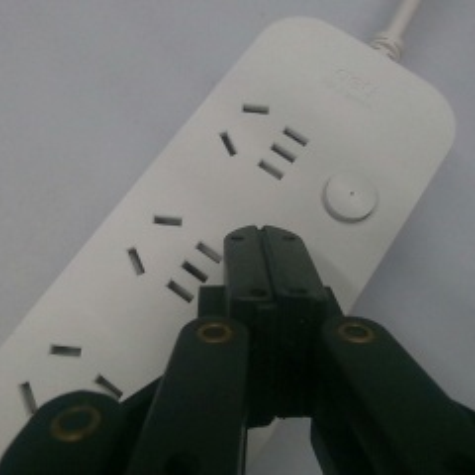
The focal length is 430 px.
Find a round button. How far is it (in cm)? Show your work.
Location: (349, 198)
Edges: (323, 196), (377, 196)
Size in the image = 377 − 323 = 54 px
Real size ≈ 1.5 cm
Distance = focal length × real size / size in the image = 430 × 1.5 / 54 = 11.9 cm
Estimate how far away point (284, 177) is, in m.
0.121
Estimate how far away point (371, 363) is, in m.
0.062
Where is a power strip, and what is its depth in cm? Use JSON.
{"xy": [311, 145], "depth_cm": 12.3}
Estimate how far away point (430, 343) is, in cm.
14.1
